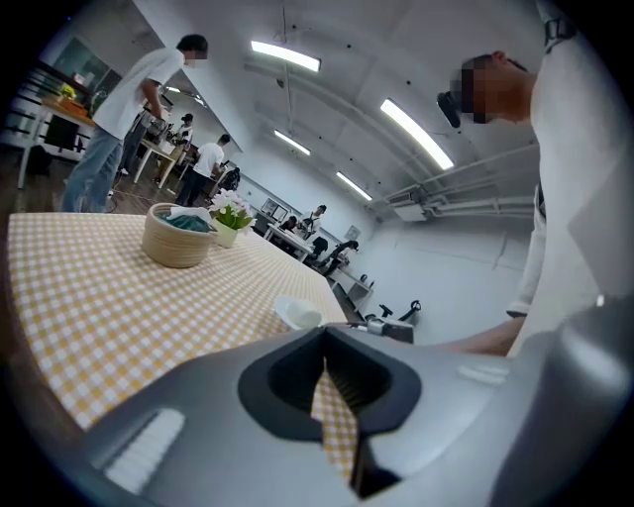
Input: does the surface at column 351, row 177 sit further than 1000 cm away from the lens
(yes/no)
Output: No.
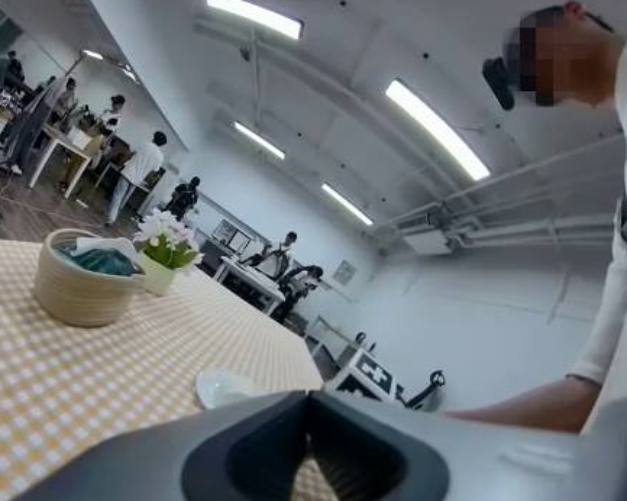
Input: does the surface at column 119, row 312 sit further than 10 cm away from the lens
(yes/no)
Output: Yes.
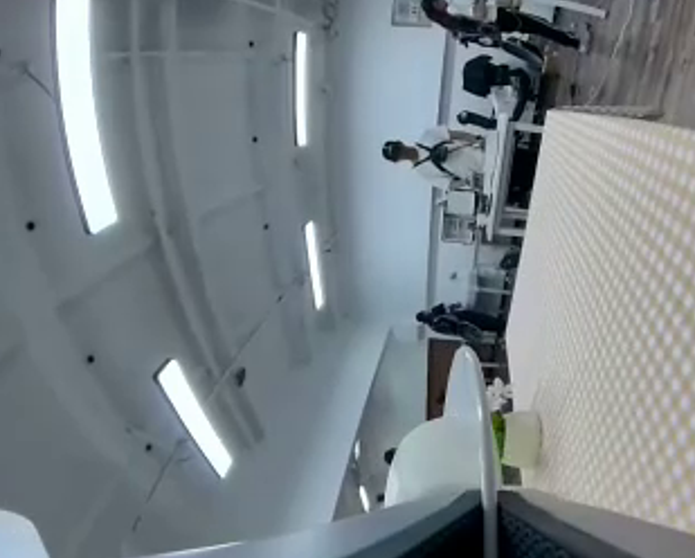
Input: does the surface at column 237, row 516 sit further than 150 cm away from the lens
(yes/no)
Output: Yes.
